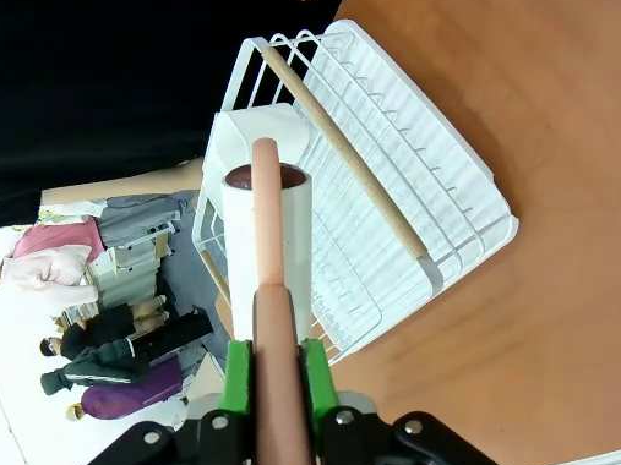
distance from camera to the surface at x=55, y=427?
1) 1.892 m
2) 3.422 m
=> 2)
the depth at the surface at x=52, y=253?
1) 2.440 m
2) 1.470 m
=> 1)
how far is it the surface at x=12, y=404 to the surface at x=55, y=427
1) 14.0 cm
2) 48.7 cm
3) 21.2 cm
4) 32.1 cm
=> 2)
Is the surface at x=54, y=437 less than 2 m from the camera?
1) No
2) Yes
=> 1)
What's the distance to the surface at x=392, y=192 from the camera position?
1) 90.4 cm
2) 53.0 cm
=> 2)
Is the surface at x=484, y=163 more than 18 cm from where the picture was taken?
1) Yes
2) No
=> 1)
